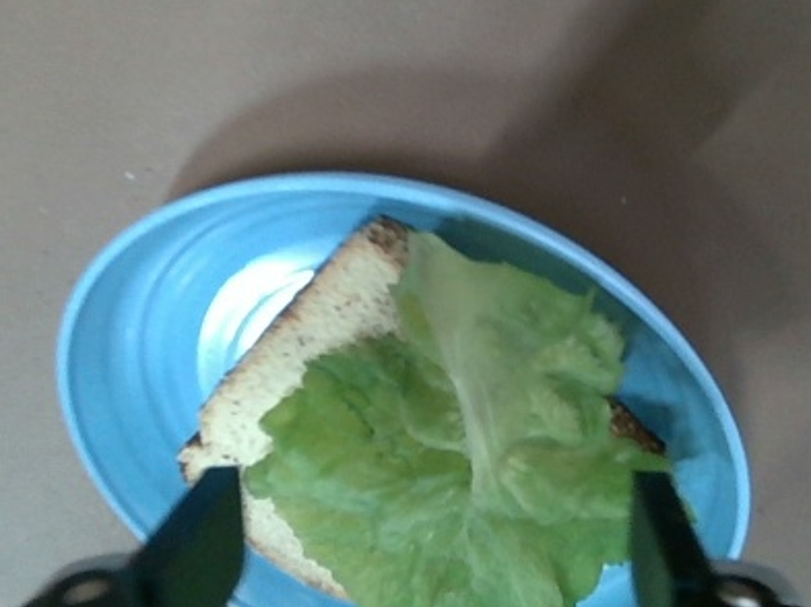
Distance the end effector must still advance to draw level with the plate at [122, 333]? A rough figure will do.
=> About 69 mm.
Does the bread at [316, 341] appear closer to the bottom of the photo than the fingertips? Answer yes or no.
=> No.
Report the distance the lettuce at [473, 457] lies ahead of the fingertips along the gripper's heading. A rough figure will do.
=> About 33 mm.
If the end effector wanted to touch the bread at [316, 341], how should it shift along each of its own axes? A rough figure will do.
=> 37 mm to the left, 18 mm up, 55 mm forward.
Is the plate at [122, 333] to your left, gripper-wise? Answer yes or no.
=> Yes.
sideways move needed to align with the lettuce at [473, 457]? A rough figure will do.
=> 6 mm to the right.
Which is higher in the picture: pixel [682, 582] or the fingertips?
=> The fingertips.
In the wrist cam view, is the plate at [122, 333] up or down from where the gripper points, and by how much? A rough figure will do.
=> 16 mm up.
